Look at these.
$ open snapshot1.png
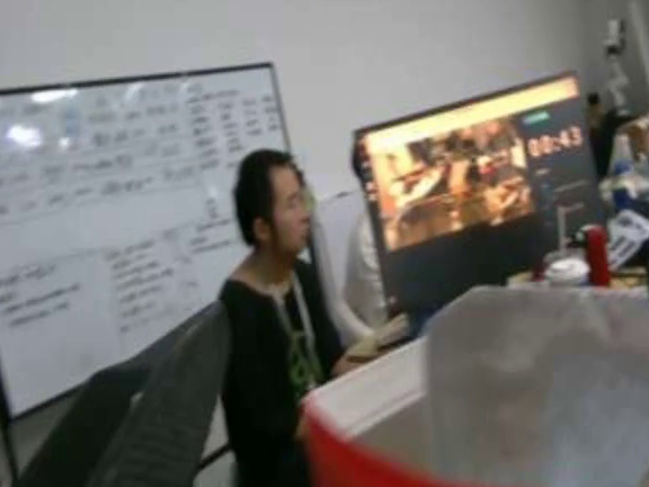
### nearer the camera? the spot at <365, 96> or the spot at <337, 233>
The spot at <337, 233>

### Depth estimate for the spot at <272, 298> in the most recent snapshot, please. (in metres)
1.84 m

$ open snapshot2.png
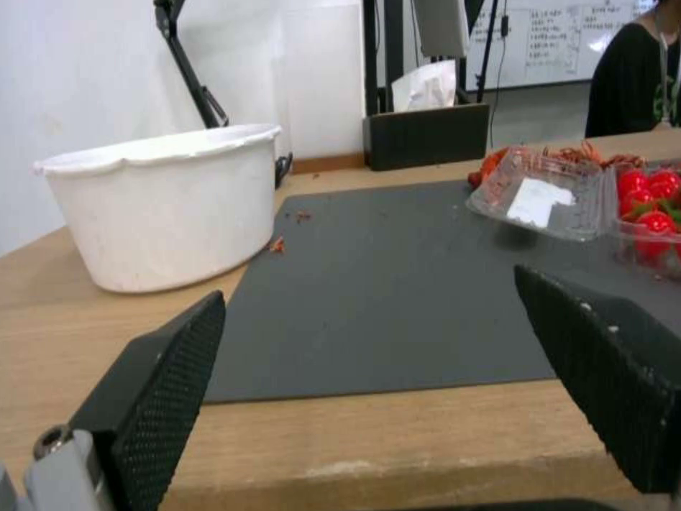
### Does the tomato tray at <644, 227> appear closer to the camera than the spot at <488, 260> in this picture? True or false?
True

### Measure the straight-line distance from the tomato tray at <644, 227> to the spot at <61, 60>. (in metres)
0.95 m

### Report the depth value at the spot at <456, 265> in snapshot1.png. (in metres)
1.39 m

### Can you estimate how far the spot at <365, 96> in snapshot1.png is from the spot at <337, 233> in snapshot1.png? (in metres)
0.87 m

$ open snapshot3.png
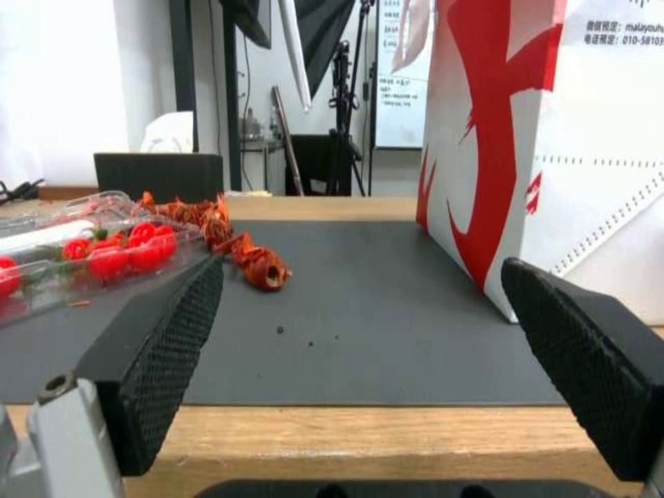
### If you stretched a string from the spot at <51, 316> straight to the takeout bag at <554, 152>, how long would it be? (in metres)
0.40 m

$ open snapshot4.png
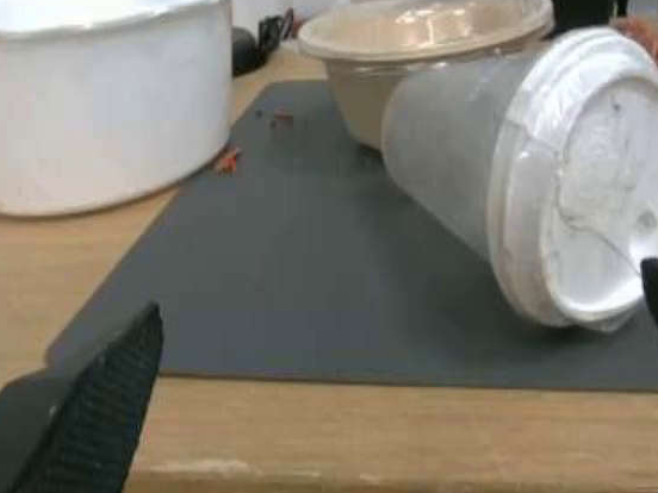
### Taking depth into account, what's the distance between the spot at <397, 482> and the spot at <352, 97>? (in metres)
0.24 m

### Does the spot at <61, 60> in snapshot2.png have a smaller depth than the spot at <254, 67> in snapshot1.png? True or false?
True

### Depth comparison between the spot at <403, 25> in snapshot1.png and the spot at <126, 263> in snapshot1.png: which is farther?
The spot at <403, 25> in snapshot1.png

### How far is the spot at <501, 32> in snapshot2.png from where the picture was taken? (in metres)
2.43 m

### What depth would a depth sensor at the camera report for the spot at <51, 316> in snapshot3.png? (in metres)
0.27 m

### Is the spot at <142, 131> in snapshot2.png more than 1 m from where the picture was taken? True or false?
False

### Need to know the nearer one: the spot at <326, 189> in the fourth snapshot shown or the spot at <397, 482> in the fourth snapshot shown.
The spot at <397, 482> in the fourth snapshot shown

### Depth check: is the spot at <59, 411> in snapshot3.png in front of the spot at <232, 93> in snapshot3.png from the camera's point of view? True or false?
True

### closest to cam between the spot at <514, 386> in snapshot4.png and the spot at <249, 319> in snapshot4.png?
The spot at <514, 386> in snapshot4.png

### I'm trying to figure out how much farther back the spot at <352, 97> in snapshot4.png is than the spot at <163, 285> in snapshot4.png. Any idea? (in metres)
0.08 m

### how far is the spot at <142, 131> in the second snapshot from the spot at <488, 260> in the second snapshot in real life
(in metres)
0.73 m

